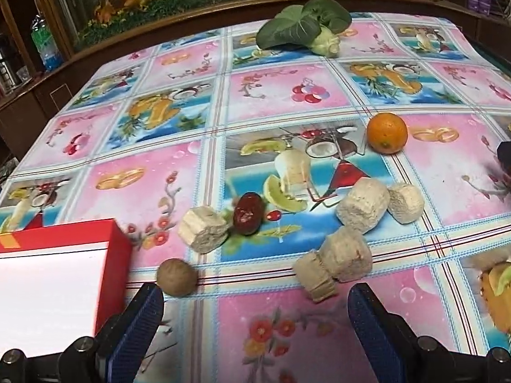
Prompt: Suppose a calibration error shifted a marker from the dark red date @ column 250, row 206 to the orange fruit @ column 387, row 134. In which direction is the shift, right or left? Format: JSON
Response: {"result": "right"}

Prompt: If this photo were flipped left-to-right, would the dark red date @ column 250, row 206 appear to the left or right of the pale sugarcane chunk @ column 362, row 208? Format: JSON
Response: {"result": "right"}

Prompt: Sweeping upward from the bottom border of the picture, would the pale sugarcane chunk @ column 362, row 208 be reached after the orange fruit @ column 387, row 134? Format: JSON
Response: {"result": "no"}

